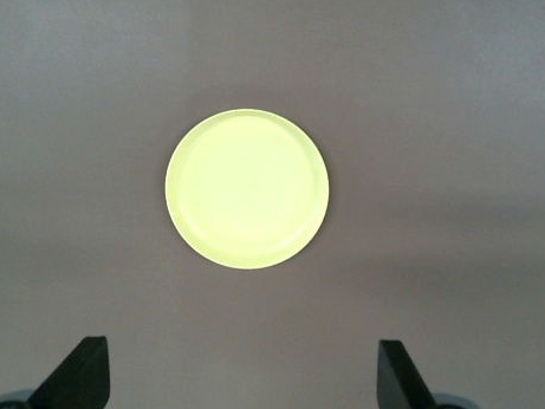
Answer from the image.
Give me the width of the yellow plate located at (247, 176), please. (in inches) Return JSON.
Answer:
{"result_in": 7.2}
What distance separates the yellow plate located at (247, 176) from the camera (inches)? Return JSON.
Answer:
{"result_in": 20.6}
